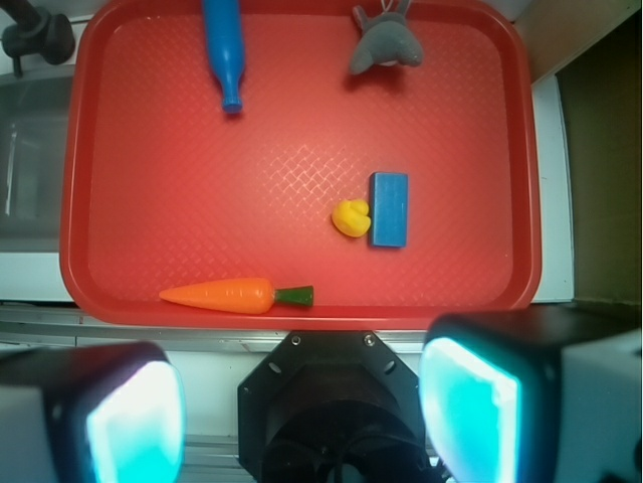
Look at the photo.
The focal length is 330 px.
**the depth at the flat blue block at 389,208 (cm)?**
~27.0 cm

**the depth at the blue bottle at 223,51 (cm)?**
~26.3 cm

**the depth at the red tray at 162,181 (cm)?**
~28.2 cm

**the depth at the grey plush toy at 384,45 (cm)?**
~25.2 cm

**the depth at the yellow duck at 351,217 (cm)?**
~26.2 cm

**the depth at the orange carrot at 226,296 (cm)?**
~25.6 cm

